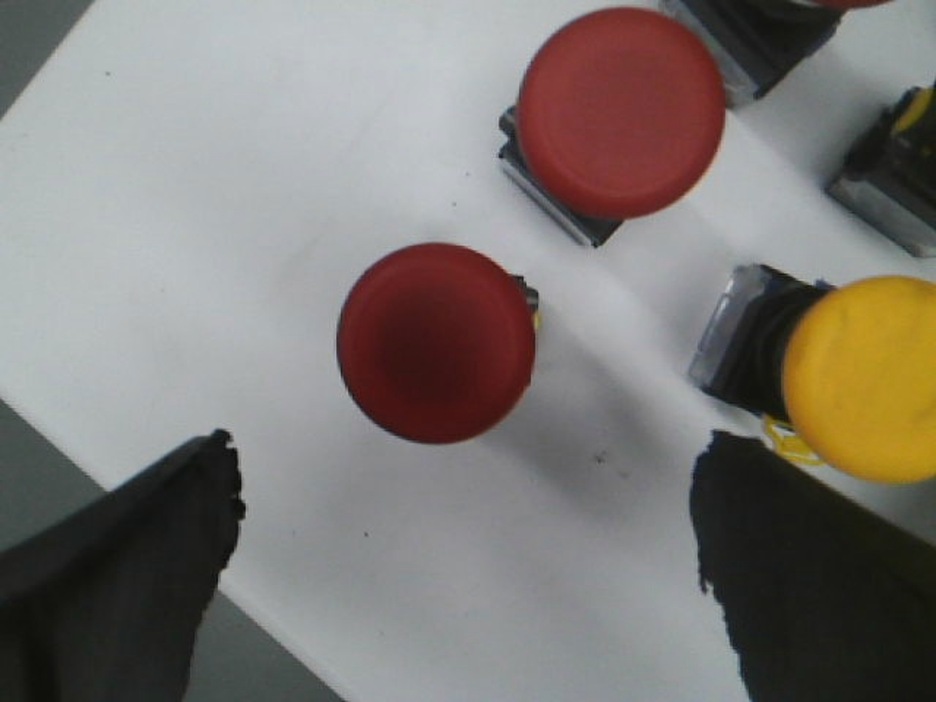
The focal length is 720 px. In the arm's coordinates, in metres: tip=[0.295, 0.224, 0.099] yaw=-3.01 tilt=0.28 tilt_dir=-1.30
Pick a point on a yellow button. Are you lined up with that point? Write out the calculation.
Yellow button: at (859, 359)
Going straight down, the gripper lands at: (472, 404)
Error right in the picture: about 0.071 m
Error up in the picture: about 0.027 m
Picture right, in the arm's axes = (cos(yaw), sin(yaw)) = (cos(-3.01), sin(-3.01)) = (-0.991, -0.131)
Picture up, in the arm's axes = (-sin(yaw), cos(yaw)) = (0.131, -0.991)
Move = error right * picture right + error up * picture up = 0.071 * (-0.991, -0.131) + 0.027 * (0.131, -0.991) = (-0.067, -0.036) m
Target = tip + move = (0.295, 0.224) + (-0.067, -0.036) = (0.228, 0.188) m
Distance to move = sqrt((-0.067)^2 + (-0.036)^2) = 0.076 m
Lined up (within 0.02 m)? 0.076 >= 0.02, so no
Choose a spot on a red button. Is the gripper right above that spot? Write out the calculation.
Red button: at (622, 94)
Going straight down, the gripper lands at: (472, 404)
Error right in the picture: about 0.025 m
Error up in the picture: about 0.074 m
Picture right, in the arm's axes = (cos(yaw), sin(yaw)) = (cos(-3.01), sin(-3.01)) = (-0.991, -0.131)
Picture up, in the arm's axes = (-sin(yaw), cos(yaw)) = (0.131, -0.991)
Move = error right * picture right + error up * picture up = 0.025 * (-0.991, -0.131) + 0.074 * (0.131, -0.991) = (-0.015, -0.077) m
Target = tip + move = (0.295, 0.224) + (-0.015, -0.077) = (0.280, 0.147) m
Distance to move = sqrt((-0.015)^2 + (-0.077)^2) = 0.078 m
Lined up (within 0.02 m)? 0.078 >= 0.02, so no
